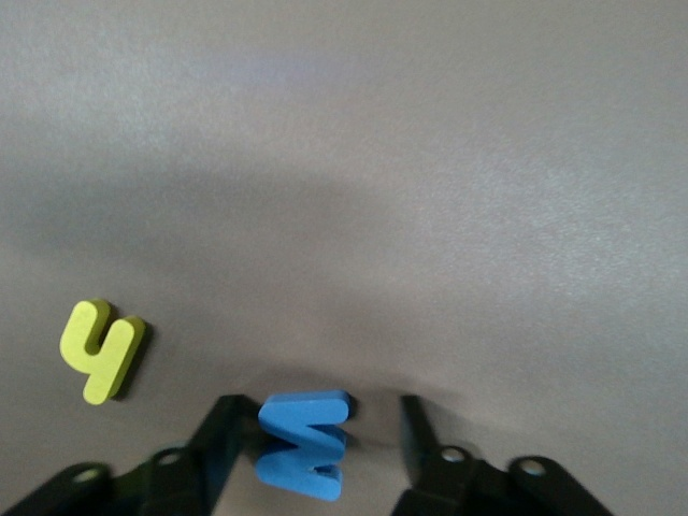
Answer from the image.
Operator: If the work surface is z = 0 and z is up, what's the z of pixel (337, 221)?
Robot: 0.0cm
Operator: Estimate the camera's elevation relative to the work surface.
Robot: 14.7cm
